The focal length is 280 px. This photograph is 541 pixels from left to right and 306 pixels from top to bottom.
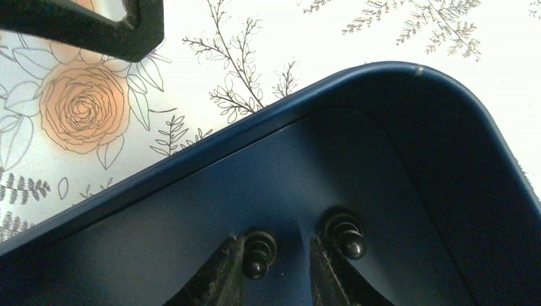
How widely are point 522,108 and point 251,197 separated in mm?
111

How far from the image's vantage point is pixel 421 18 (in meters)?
0.108

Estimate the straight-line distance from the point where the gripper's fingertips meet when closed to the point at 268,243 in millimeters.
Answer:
12

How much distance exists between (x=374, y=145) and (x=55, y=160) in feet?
0.441

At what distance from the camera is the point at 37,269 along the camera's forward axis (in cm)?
11.6

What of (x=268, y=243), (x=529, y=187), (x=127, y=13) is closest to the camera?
(x=529, y=187)

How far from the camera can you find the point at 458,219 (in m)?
0.082

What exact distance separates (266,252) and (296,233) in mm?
15

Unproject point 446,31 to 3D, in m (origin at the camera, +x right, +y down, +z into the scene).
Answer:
(0.069, -0.048, 0.108)

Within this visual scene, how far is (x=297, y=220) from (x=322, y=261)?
0.037m

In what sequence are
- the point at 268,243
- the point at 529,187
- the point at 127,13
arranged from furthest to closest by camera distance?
the point at 268,243
the point at 127,13
the point at 529,187

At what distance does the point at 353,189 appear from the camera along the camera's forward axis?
108mm

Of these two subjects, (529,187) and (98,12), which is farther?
(98,12)

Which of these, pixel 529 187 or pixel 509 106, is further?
pixel 509 106

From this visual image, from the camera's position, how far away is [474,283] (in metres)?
0.095

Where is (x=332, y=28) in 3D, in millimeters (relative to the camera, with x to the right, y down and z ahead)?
(24, -50, 111)

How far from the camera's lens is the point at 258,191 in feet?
0.363

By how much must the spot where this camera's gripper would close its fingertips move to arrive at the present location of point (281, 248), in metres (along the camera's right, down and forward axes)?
(0.002, 0.004, 0.015)

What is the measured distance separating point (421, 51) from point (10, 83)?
0.174 meters

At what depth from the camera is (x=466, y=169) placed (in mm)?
64

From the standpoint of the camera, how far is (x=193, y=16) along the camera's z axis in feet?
0.376

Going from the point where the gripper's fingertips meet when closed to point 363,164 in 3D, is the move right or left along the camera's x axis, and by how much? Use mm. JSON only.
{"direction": "right", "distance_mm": 34}

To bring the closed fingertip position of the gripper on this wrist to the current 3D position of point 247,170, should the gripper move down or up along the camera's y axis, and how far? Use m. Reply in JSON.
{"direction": "up", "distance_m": 0.027}

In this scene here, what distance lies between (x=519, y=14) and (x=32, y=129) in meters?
0.205

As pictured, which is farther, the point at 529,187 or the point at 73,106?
the point at 73,106

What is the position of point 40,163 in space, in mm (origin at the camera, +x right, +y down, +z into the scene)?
(-100, 5, 118)

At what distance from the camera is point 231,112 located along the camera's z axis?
4.45 inches
